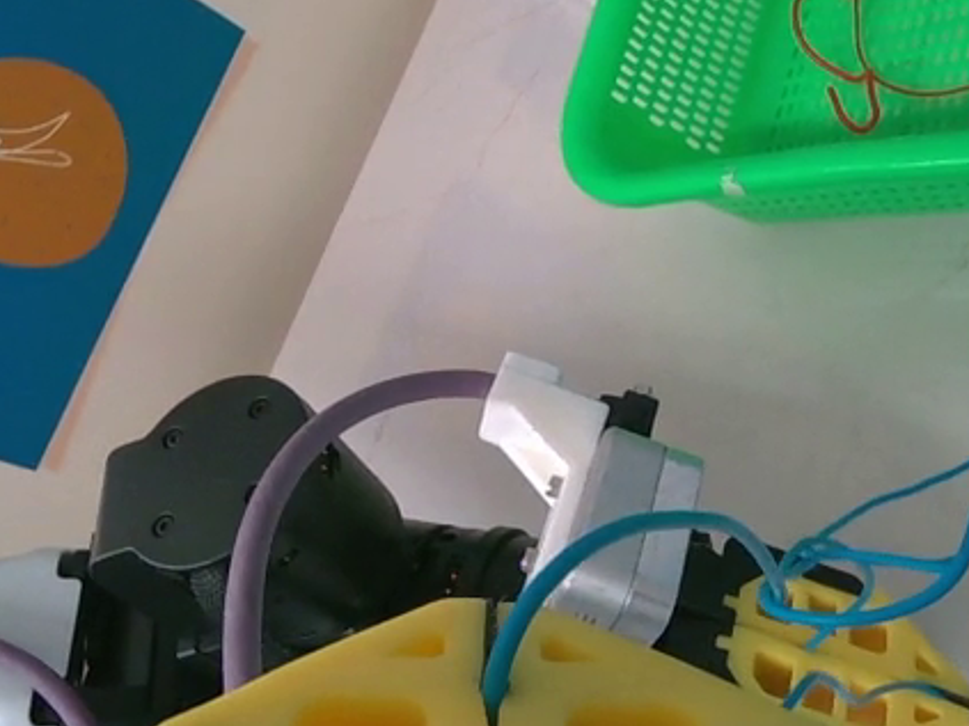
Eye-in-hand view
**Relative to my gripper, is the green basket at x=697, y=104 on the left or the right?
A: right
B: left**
A

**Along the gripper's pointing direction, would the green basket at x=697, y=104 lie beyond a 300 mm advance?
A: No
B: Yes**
B

